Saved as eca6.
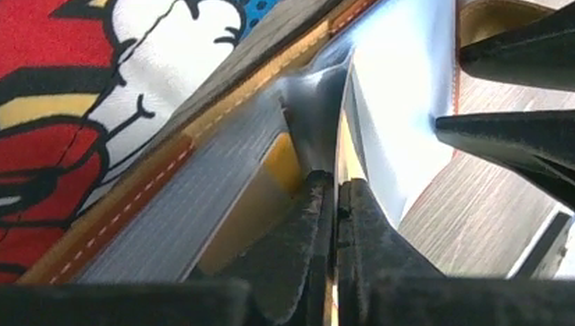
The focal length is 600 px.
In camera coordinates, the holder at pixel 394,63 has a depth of 0.17 meters.
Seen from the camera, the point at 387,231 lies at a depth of 0.10 meters.
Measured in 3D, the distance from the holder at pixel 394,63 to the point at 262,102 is 0.05 meters.
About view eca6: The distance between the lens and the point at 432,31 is 0.17 meters.
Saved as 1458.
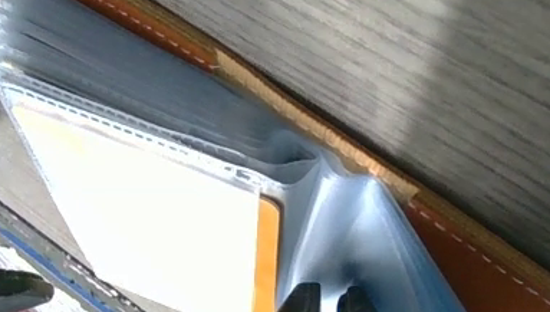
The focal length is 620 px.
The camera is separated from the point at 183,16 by 0.12 meters.
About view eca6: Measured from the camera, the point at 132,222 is 0.12 meters away.
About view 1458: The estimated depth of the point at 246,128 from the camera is 0.12 meters.
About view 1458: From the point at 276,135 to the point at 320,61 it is 0.02 meters.
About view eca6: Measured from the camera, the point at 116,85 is 0.10 meters away.
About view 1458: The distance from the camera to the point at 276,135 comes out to 0.11 meters.
